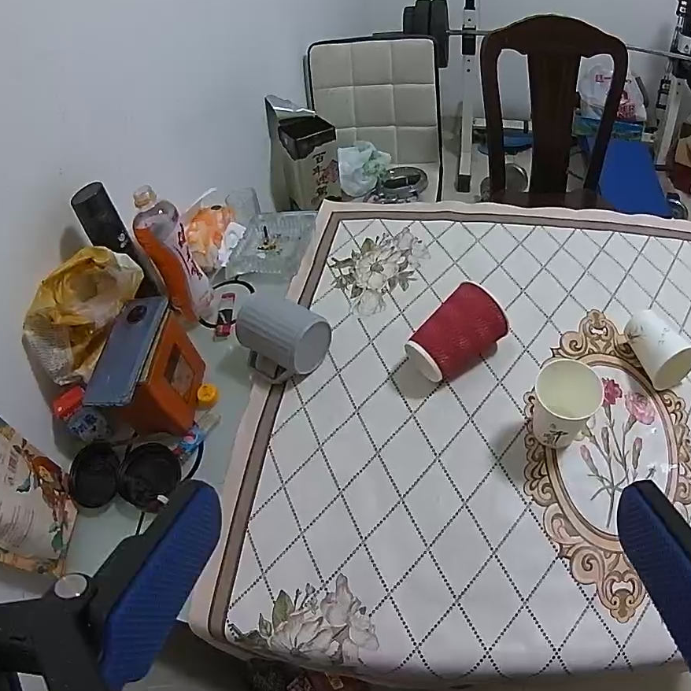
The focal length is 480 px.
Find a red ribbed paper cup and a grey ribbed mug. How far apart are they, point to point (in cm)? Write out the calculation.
Red ribbed paper cup: pixel (471, 321), depth ≈ 57.7 cm
Grey ribbed mug: pixel (287, 338), depth ≈ 57.3 cm
Gap in the image plane ≈ 22.3 cm
Depth gap = 57.7 − 57.3 = 0.4 cm
Total distance = √(gap in the image plane² + depth gap²) = √(22.3² + 0.4²) = 22.3 cm
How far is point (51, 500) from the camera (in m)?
0.458
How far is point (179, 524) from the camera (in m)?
0.089
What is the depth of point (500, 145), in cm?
132.8
